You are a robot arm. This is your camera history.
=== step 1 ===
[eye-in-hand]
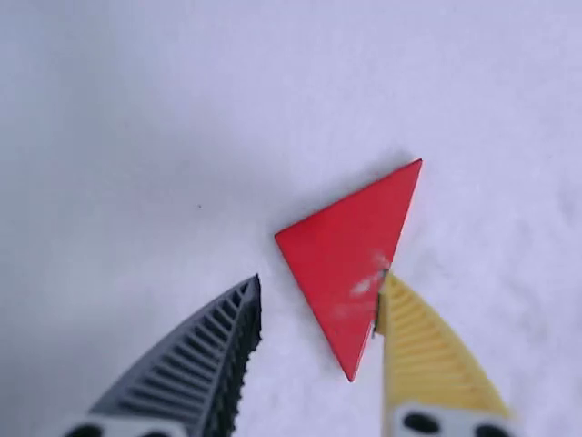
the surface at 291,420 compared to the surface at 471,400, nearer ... The surface at 471,400.
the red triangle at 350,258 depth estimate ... 17 cm.
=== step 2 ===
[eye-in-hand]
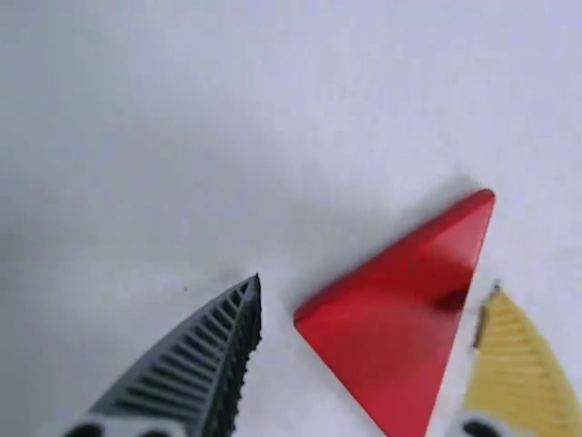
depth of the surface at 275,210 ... 12 cm.
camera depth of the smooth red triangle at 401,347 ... 12 cm.
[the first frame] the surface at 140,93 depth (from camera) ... 18 cm.
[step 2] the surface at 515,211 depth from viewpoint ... 12 cm.
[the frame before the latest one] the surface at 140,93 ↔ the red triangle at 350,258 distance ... 11 cm.
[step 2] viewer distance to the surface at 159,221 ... 12 cm.
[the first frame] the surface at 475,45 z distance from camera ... 17 cm.
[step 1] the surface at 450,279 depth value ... 17 cm.
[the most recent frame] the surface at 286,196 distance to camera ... 12 cm.
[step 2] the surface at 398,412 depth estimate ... 13 cm.
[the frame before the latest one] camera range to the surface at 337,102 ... 17 cm.
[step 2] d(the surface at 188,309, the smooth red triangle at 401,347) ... 7 cm.
